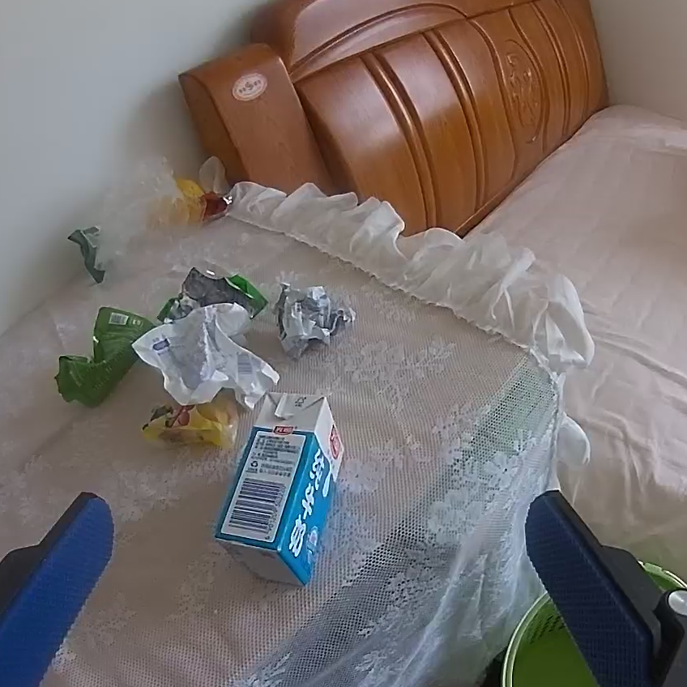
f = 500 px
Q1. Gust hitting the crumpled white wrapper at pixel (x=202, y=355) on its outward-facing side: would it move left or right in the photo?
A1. right

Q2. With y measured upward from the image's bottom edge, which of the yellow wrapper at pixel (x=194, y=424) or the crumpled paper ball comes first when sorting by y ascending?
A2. the yellow wrapper

